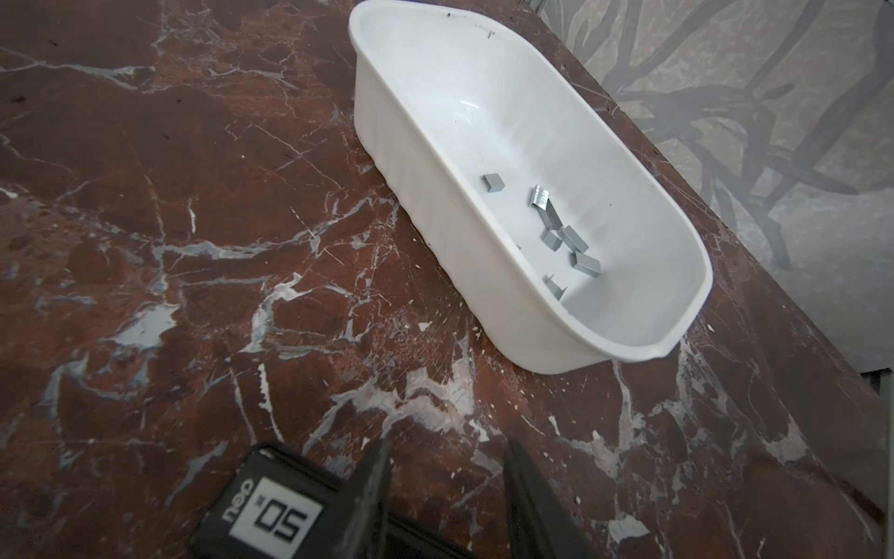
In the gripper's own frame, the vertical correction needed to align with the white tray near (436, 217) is 4 cm up.
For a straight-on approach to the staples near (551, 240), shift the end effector 9 cm right and 0 cm up.
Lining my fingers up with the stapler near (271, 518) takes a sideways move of 5 cm left.
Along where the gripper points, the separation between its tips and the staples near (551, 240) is 17 cm.
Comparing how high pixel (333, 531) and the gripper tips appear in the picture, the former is lower.
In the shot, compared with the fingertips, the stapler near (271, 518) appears lower.
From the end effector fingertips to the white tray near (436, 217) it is 11 cm.
